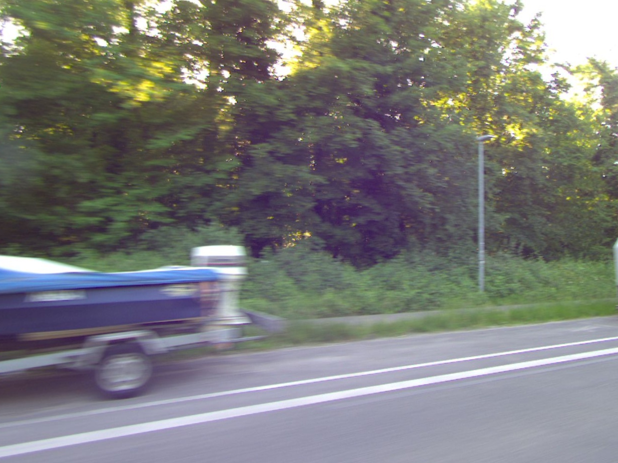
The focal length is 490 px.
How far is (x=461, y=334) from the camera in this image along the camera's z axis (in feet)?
29.5

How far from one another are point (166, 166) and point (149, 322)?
516 inches

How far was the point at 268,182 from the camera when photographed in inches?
606

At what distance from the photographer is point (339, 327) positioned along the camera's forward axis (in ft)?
29.6

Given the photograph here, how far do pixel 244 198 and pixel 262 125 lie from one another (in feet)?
9.07

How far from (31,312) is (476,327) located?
25.2 ft

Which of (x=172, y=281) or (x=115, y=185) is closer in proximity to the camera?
(x=172, y=281)

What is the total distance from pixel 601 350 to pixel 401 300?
7091mm

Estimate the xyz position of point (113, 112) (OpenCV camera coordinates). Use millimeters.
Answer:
(-5838, -3424, 15140)

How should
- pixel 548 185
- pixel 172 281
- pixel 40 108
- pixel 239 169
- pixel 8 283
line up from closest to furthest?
1. pixel 8 283
2. pixel 172 281
3. pixel 40 108
4. pixel 239 169
5. pixel 548 185

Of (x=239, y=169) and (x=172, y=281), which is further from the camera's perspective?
(x=239, y=169)

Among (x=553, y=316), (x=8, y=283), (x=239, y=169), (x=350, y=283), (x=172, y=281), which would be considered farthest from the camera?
(x=239, y=169)

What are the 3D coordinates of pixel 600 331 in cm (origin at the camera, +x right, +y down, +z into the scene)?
(559, 183, 915)

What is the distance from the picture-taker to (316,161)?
21870mm

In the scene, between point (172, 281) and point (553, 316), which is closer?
point (172, 281)

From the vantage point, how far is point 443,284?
15.7m

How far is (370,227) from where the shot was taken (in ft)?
66.6

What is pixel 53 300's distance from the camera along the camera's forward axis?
5078mm

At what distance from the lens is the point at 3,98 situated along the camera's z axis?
46.8ft

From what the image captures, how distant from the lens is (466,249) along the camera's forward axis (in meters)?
18.9

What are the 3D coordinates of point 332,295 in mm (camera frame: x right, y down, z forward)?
(657, 1669, 13299)

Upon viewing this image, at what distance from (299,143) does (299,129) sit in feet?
1.52

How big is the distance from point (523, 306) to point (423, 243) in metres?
7.51
